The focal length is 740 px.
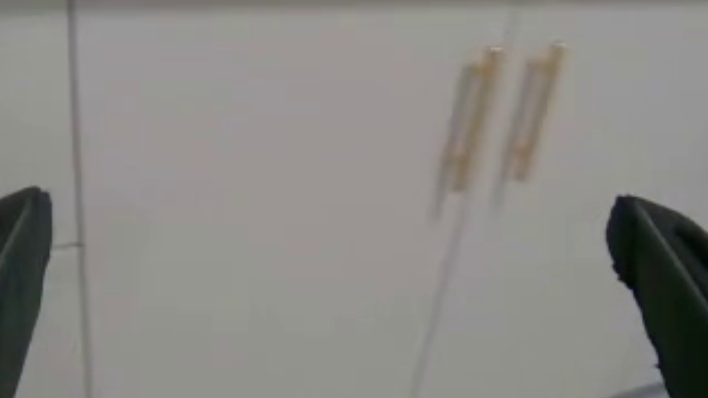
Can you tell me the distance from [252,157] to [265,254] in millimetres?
108

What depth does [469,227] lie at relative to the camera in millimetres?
785

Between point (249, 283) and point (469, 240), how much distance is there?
0.250 metres

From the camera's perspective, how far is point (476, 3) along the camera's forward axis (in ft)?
2.060

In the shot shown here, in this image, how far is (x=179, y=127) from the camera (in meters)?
0.546

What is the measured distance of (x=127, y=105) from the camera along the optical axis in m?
0.515

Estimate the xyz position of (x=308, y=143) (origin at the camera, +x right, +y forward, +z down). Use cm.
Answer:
(-3.9, 61.6, -4.6)

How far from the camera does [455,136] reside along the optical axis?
696 mm

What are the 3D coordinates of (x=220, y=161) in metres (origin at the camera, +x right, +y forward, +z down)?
(-0.107, 0.582, -0.029)

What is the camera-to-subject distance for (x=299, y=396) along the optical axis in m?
0.817

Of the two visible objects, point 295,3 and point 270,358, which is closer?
point 295,3

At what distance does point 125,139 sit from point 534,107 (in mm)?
395

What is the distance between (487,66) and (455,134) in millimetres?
68

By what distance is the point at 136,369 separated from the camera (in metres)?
0.661

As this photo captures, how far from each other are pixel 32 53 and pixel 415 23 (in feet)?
0.970

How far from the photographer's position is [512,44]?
0.670 m

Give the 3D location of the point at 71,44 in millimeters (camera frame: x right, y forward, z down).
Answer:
(-185, 472, -101)

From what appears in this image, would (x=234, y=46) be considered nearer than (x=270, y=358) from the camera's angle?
Yes

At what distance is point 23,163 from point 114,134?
0.066 metres

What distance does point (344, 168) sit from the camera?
65.4 cm
